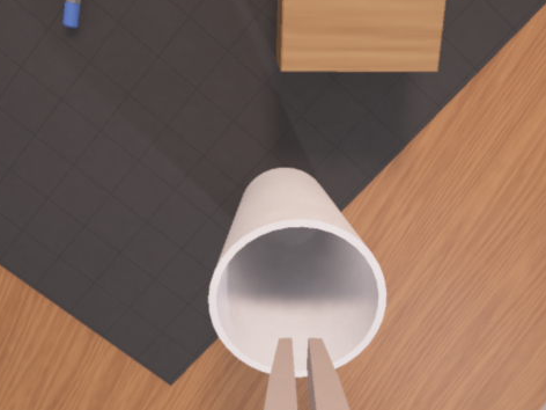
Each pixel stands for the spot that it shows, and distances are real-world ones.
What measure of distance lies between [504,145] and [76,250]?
0.26 m

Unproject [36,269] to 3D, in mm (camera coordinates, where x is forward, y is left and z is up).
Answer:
(360, 144, -39)

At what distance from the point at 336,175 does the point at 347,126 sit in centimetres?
2.8

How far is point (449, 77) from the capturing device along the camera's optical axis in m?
0.33

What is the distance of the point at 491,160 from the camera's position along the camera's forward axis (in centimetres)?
34.9

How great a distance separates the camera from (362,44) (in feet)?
0.88

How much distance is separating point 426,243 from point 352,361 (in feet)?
0.30

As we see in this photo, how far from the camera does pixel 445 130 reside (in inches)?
13.47

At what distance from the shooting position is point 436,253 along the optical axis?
1.202ft

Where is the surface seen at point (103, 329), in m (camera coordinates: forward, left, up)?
(0.375, 0.107, -0.079)

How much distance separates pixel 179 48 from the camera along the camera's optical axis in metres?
0.32

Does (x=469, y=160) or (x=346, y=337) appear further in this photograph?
(x=469, y=160)

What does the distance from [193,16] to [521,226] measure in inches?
8.75

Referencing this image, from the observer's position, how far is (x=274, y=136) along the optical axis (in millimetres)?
338

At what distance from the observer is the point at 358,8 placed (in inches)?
10.39
